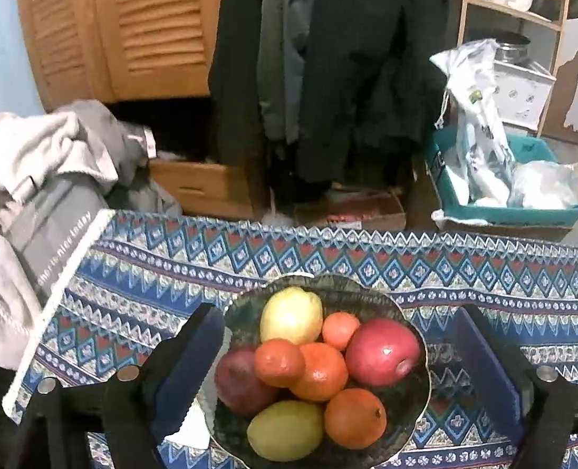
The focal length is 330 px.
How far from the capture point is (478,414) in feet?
0.85

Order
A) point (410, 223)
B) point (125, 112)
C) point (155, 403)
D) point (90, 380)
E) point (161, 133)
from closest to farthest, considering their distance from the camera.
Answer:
point (155, 403)
point (90, 380)
point (410, 223)
point (125, 112)
point (161, 133)

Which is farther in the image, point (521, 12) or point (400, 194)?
point (400, 194)

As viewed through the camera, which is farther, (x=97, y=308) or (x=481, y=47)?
(x=481, y=47)

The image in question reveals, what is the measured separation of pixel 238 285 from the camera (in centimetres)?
43.2

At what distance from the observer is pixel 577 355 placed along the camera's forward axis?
29.2 cm

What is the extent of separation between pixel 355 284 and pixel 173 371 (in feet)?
1.00

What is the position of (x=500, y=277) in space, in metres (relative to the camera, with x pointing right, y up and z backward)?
(0.295, -0.066, -0.383)

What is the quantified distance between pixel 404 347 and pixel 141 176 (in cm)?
84.6

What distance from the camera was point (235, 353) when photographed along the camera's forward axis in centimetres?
31.4

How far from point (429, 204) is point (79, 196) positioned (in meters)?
0.68

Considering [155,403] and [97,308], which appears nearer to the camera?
[155,403]

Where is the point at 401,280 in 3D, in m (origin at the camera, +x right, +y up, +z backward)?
(0.147, -0.063, -0.408)

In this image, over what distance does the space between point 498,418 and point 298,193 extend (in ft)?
2.79

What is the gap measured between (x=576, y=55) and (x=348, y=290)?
1.78 metres

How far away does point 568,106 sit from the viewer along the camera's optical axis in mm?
1171

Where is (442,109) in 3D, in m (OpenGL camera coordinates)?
(0.271, 0.226, -0.503)

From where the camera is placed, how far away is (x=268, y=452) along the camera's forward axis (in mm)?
244

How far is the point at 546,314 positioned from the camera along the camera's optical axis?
344mm

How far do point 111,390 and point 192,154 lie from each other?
915mm

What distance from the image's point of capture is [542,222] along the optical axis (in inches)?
20.15

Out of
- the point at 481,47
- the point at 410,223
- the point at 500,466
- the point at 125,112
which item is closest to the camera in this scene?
the point at 500,466

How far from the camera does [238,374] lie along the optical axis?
0.29 m
